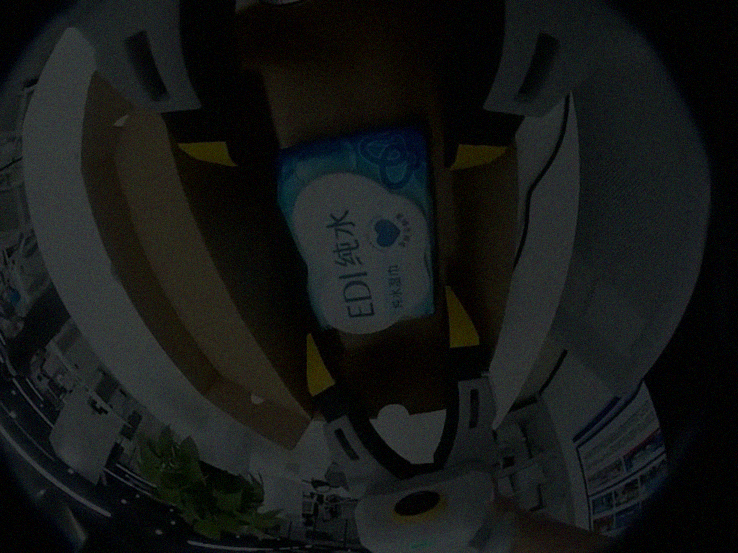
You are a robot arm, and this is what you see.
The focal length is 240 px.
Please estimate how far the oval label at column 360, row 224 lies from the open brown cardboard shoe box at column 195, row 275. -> 109 mm
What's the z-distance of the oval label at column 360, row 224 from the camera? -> 128 mm
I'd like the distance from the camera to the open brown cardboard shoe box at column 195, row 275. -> 134 mm
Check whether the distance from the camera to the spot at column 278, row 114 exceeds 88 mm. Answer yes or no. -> yes
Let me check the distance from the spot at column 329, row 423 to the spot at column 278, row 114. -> 226 mm
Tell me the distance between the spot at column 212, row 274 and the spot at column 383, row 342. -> 187 mm
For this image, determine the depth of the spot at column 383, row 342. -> 250 mm
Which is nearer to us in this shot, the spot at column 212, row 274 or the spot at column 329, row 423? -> the spot at column 212, row 274
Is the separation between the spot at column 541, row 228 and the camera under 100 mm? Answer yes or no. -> no
